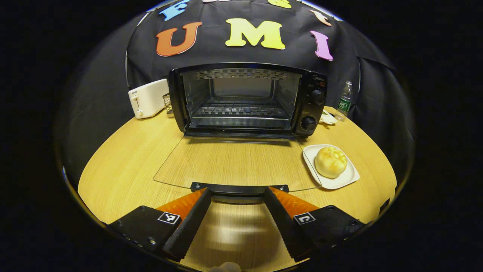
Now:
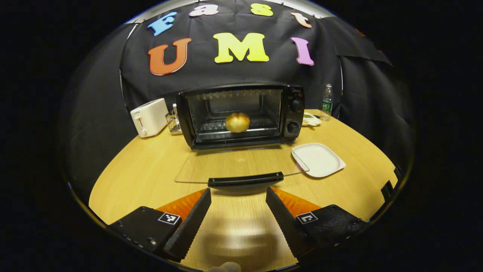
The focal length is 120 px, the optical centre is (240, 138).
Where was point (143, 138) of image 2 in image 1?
[139, 119]
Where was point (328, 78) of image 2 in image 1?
[346, 77]
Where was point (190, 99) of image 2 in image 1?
[187, 77]
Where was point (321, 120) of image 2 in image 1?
[336, 119]
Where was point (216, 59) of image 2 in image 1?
[226, 43]
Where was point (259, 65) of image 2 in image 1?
[273, 52]
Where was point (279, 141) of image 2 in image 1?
[289, 136]
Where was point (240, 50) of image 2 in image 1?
[255, 36]
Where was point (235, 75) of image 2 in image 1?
[246, 59]
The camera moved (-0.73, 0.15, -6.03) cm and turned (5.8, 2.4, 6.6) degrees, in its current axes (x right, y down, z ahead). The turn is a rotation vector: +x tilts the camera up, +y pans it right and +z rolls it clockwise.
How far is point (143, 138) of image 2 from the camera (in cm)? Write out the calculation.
Same point in image 1: (139, 119)
Lens distortion: too large to triangulate
Estimated depth: about 43.6 cm
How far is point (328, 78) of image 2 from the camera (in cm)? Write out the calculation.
Same point in image 1: (346, 77)
Lens distortion: too large to triangulate
Estimated depth: about 65.0 cm
